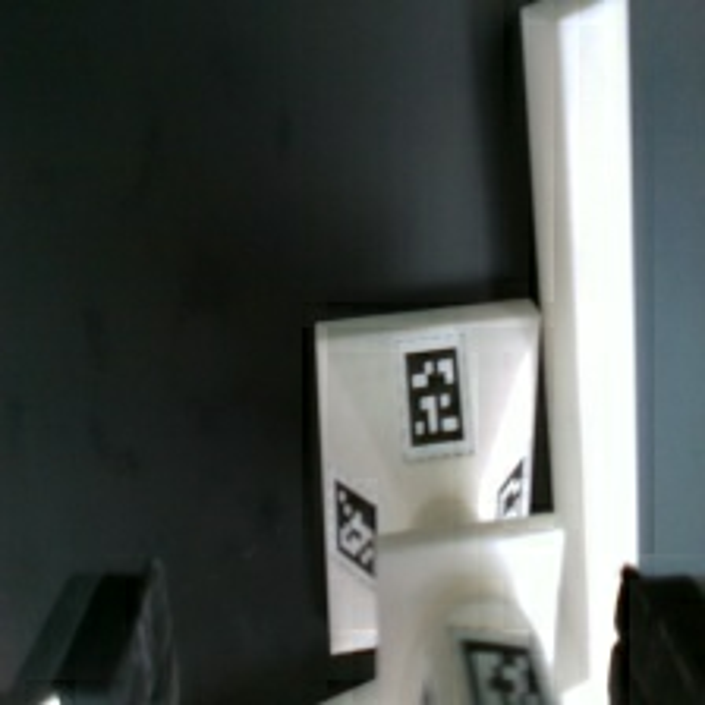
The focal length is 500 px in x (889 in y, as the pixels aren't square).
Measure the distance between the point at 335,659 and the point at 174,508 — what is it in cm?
8.3

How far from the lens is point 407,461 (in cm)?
18.5

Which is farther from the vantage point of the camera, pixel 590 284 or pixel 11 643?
pixel 11 643

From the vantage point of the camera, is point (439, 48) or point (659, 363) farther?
point (659, 363)

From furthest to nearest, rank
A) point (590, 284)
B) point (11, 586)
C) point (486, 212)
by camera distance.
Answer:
point (11, 586) → point (486, 212) → point (590, 284)

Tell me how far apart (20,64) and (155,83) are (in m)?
0.044

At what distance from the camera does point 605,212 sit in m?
0.159

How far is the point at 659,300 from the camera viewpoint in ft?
0.668

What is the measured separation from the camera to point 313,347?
0.644 feet

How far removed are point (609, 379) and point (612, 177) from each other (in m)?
0.040

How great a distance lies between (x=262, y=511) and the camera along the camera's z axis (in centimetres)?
21.1

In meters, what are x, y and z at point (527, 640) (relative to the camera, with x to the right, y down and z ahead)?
(0.048, 0.047, 0.142)

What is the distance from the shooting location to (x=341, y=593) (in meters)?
0.214

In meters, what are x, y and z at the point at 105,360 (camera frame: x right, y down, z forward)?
(-0.096, 0.003, 0.191)

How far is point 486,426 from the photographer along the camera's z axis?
18.7cm

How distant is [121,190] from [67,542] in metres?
0.091

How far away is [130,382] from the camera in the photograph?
19.3cm

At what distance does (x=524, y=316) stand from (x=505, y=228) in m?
0.020

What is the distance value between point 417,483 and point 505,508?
0.119ft

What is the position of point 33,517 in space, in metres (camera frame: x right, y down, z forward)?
(-0.133, 0.039, 0.204)

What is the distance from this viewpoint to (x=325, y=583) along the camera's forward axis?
22.3 cm

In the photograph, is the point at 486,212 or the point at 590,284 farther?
the point at 486,212

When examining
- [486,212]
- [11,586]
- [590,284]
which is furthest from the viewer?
[11,586]
